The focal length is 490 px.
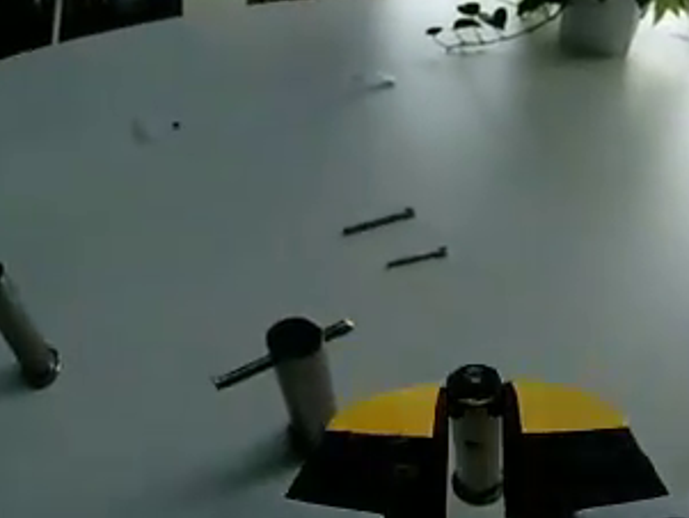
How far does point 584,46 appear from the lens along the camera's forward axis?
0.666m

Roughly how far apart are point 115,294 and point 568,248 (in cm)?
28.6

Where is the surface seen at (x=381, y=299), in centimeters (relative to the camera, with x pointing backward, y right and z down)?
(-26.7, 2.0, 2.2)

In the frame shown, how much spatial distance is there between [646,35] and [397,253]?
0.991 metres

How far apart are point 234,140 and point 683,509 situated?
42.4 centimetres

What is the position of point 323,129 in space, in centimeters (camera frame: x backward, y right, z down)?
(-43.9, -2.1, -11.8)

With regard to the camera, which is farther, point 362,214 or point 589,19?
point 589,19

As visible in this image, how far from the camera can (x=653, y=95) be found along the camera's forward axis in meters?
0.529

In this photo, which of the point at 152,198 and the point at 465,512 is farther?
the point at 152,198

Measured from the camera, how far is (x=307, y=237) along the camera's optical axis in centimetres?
31.1

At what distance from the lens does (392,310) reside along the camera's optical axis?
0.259 m

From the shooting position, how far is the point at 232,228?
1.055 feet

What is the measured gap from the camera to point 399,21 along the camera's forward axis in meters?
0.807

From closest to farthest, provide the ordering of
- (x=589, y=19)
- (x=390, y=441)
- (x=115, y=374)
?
(x=390, y=441), (x=115, y=374), (x=589, y=19)

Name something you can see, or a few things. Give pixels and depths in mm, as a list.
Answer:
- fitted cotter pin (255, 365): 158 mm

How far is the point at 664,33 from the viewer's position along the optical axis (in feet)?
2.977

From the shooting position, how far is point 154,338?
246mm

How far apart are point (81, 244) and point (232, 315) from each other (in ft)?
0.455
